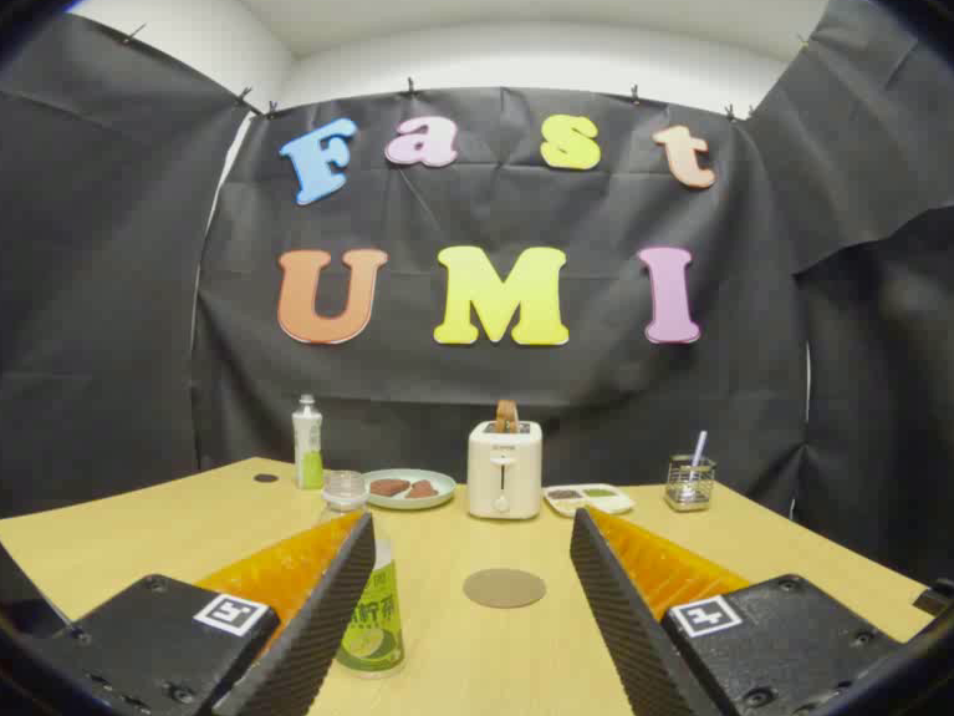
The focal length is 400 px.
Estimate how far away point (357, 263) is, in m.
1.01
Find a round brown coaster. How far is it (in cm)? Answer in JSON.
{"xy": [504, 588], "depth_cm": 37.0}
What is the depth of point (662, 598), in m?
0.08
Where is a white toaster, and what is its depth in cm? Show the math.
Pixel: (504, 470)
Opposite edges: (468, 470), (540, 470)
Size in the image = 540 - 468 = 72 px
Actual size ≈ 11.7 cm
Distance from the camera = focal length · actual size / size in the image = 400 · 11.7 / 72 = 65.0 cm
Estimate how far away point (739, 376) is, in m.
0.92
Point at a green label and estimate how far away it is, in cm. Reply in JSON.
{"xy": [373, 618], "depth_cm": 19.8}
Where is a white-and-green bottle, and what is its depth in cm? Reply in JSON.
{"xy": [309, 443], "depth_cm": 70.6}
